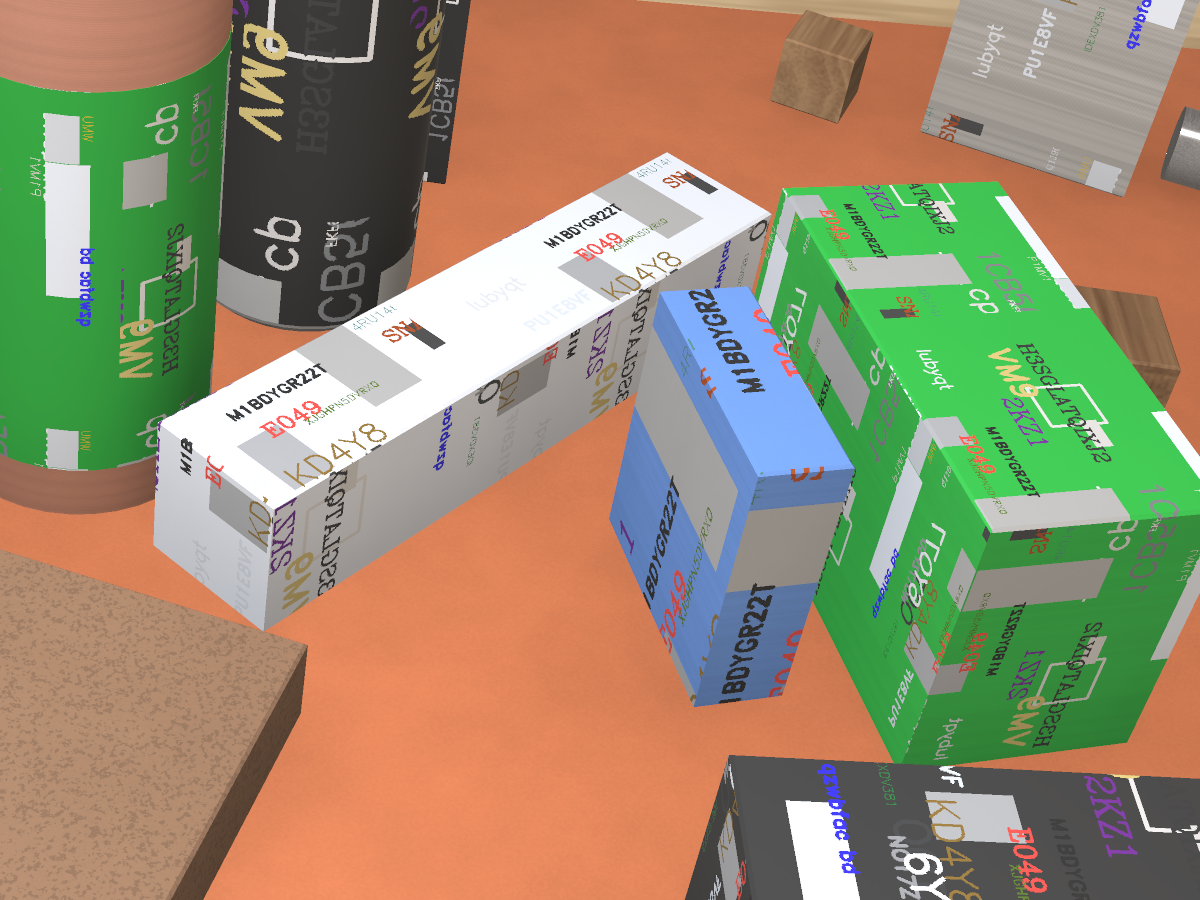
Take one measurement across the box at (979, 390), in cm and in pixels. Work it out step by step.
Real span ≈ 15.4 cm
Edges: (939, 183), (1049, 752)
Span in pixels = √((1049 - 939)² + (752 - 183)²) = 580 px
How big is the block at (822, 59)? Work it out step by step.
Real span ≈ 3.4 cm
Edges: (805, 112), (836, 20)
Span in pixels = √((836 - 805)² + (112 - 20)²) = 97 px
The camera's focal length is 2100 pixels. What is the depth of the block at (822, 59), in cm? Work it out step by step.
Distance from the camera = focal length × real span / span in pixels = 2100 × 3.4 / 97 = 73.6 cm
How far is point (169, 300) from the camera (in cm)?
50.3
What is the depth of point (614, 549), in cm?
55.7
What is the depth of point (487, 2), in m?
0.769
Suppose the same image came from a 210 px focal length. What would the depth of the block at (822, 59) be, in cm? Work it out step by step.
Distance from the camera = focal length × real span / span in pixels = 210 × 3.4 / 97 = 7.4 cm
